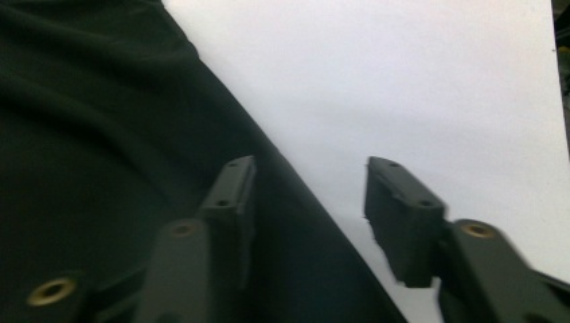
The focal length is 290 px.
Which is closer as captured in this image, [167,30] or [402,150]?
[402,150]

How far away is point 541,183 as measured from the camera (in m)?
0.138

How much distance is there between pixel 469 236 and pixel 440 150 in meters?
0.095

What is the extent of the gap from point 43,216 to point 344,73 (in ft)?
0.624

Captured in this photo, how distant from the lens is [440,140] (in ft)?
0.501

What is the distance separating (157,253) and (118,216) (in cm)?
11.3

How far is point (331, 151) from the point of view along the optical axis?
0.499 feet

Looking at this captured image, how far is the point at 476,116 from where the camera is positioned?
0.160 meters

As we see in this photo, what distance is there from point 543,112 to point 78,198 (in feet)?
0.862

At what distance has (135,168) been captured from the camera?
6.68 inches

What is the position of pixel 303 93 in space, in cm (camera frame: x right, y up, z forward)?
(1.2, 4.1, 17.4)

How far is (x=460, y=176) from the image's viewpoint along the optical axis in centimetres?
14.1

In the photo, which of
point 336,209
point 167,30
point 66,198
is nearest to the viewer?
point 336,209

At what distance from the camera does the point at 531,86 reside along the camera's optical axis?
170 millimetres

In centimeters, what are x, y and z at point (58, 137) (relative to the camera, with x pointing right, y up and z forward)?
(-14.1, 1.5, 18.1)

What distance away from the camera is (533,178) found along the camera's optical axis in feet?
0.457

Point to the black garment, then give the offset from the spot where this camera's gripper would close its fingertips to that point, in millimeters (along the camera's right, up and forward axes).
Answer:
(88, 147), offset (-129, 17, 66)
